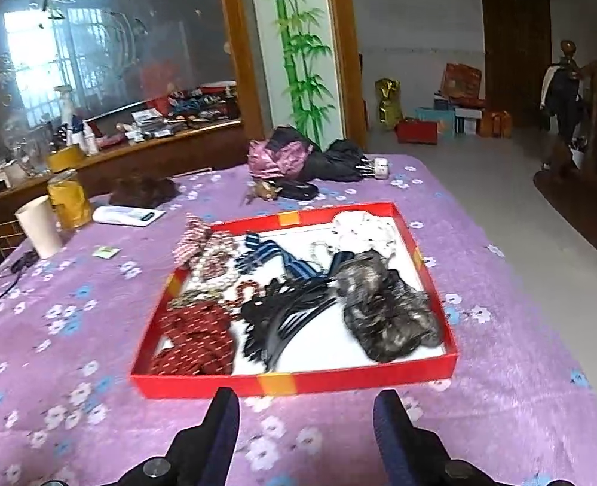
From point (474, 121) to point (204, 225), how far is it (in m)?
4.091

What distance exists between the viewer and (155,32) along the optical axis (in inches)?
35.08

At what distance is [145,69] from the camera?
0.952 m

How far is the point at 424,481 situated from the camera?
2.65 inches

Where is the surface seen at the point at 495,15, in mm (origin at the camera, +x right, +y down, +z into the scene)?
(2252, -2813, 3286)

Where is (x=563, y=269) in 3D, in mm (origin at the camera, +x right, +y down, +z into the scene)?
(1352, 77, 1519)

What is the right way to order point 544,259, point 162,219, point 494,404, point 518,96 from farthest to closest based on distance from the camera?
point 518,96 → point 544,259 → point 162,219 → point 494,404

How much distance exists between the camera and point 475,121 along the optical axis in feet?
12.035

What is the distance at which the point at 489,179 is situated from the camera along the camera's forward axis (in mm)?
2561

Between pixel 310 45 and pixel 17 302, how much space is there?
2.970 ft

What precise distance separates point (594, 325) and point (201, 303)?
1.611m

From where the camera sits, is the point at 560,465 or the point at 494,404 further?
the point at 494,404

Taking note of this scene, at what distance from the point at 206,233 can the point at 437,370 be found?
1.014 feet

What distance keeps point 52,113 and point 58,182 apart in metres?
0.652

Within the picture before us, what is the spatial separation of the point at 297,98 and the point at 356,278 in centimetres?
84.4

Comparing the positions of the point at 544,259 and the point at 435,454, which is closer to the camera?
the point at 435,454

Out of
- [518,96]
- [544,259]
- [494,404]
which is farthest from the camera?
[518,96]

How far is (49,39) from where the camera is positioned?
88.8cm

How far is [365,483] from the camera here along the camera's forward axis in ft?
0.633

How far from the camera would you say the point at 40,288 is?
478 mm

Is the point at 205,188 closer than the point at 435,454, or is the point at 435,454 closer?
the point at 435,454

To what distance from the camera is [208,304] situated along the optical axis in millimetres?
331

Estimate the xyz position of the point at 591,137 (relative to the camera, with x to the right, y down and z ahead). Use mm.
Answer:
(2204, -924, 2068)
